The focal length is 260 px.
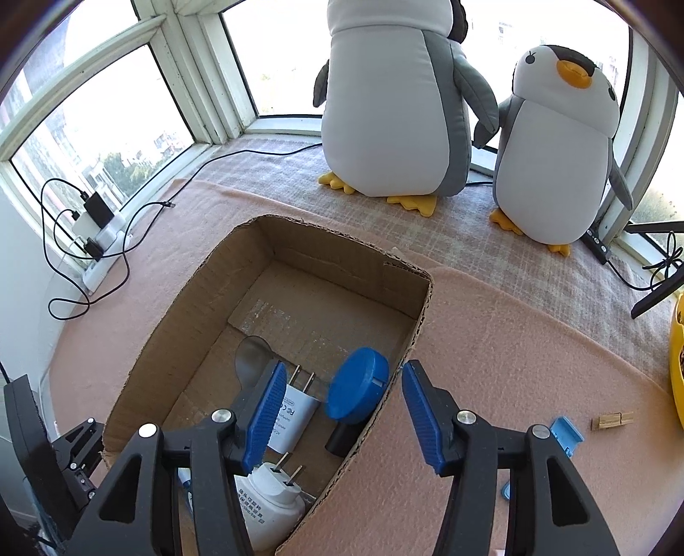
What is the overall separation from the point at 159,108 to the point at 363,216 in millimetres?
522

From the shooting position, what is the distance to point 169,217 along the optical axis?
1.195ft

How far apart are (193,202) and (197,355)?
0.942 ft

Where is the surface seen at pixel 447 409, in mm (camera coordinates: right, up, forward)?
(35, -38, 79)

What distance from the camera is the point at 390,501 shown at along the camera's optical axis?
0.468 feet

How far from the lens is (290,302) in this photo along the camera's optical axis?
0.229m

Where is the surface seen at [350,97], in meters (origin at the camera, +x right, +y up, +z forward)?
(0.007, 0.194, 0.203)

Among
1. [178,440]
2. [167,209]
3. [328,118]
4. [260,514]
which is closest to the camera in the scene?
[178,440]

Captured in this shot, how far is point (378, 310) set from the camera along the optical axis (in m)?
0.214

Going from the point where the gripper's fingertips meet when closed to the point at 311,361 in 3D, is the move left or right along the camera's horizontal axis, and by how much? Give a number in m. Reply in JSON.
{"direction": "left", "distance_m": 0.025}

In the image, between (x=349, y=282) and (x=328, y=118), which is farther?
(x=328, y=118)

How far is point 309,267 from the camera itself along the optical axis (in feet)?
0.779

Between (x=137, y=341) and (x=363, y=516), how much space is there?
0.302 metres

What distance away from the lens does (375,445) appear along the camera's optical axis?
166 millimetres

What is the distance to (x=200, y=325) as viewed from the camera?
20.6cm

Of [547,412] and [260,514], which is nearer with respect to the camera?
[260,514]

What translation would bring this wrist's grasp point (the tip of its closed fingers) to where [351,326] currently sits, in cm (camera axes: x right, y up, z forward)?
(0.5, 1.3, 8.1)

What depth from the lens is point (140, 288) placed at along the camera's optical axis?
29.1 centimetres

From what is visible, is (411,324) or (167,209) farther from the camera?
(167,209)

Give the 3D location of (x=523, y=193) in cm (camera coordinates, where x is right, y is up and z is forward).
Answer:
(17.3, 9.9, 19.5)

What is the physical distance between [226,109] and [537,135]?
553 millimetres

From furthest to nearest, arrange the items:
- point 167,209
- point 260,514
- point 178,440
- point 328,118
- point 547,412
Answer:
point 167,209
point 328,118
point 547,412
point 260,514
point 178,440

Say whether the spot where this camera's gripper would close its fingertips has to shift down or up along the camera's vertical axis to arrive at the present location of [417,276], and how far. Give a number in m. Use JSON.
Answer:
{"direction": "up", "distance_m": 0.049}

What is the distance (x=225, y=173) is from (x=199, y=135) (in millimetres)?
197

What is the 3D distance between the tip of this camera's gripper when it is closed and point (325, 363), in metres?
0.072

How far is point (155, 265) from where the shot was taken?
0.307 metres

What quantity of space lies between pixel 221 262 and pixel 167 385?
122 mm
